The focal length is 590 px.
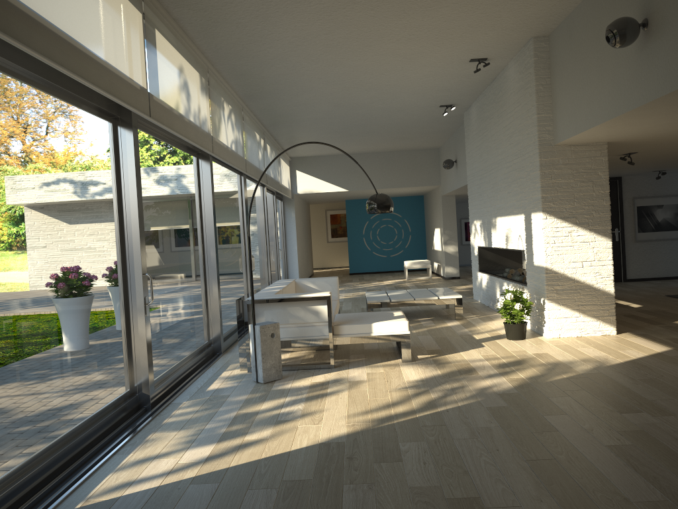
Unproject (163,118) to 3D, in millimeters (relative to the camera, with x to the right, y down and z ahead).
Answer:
(-1359, -993, 4538)

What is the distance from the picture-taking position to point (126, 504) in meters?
2.68

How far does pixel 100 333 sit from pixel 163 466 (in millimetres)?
1089

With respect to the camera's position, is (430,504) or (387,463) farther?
(387,463)

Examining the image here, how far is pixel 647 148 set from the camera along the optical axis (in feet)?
21.8

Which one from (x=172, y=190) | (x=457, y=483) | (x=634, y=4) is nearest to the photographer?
(x=457, y=483)

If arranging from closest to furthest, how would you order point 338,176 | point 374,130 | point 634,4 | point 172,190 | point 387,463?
1. point 387,463
2. point 634,4
3. point 172,190
4. point 374,130
5. point 338,176

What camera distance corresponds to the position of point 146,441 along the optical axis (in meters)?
3.52

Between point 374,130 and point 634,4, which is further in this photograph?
point 374,130

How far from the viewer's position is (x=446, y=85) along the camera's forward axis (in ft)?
25.2

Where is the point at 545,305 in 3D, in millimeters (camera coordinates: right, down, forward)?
(2102, 593, 5985)

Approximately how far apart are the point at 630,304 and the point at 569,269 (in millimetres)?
2692

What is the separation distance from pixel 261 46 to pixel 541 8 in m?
2.61

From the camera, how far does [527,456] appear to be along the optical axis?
9.70 ft

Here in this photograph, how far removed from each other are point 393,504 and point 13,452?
1802 millimetres

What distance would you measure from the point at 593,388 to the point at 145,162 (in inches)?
145

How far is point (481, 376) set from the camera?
15.1 feet

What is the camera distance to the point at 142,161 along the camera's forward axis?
4484 mm

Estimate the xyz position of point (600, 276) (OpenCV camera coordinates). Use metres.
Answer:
(2.65, 0.29, 5.95)

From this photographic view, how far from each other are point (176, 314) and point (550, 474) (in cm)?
340

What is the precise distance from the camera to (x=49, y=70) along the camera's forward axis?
324cm

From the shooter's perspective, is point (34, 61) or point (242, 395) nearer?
point (34, 61)

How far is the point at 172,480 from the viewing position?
9.60 feet
